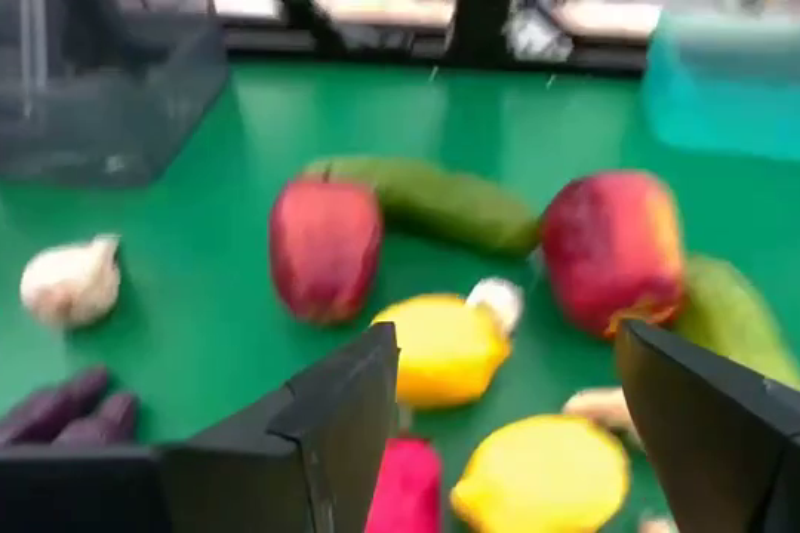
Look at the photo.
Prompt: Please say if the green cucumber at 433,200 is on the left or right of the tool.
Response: Left

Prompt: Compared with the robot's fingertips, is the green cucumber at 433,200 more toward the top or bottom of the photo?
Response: Top

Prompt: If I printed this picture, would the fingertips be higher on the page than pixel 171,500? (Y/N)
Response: Y

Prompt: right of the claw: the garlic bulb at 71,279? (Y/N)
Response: N

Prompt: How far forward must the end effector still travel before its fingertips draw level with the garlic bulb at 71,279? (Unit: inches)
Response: 5.1 inches

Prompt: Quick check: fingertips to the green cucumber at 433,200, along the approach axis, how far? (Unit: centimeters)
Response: 20.4 centimeters

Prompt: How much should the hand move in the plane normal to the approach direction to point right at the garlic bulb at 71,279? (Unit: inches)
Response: Left by 8.1 inches, down by 1.4 inches

